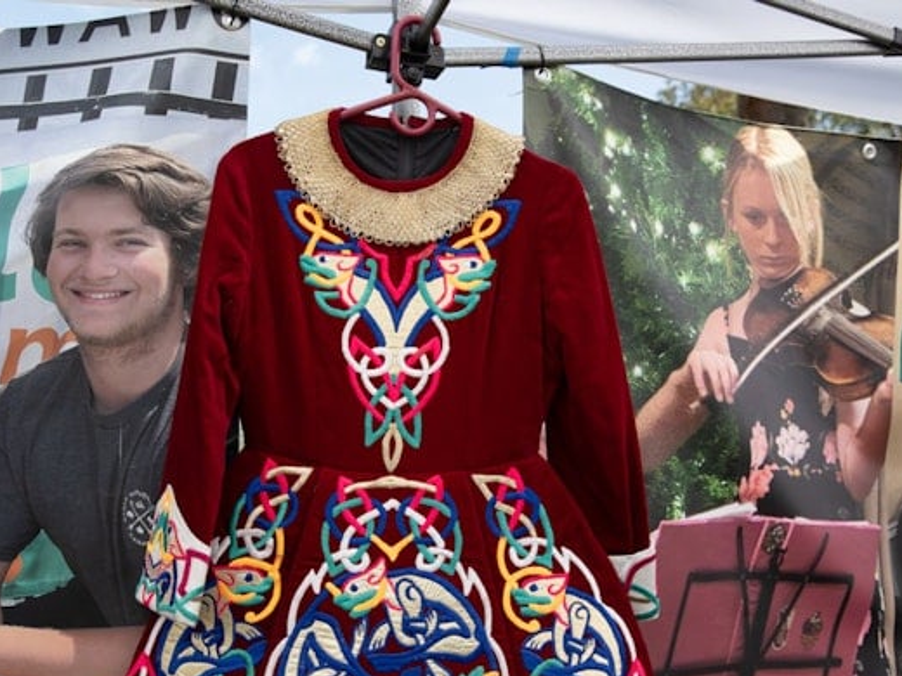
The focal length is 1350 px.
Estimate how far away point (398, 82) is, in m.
1.835
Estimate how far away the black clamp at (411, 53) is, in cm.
196.9
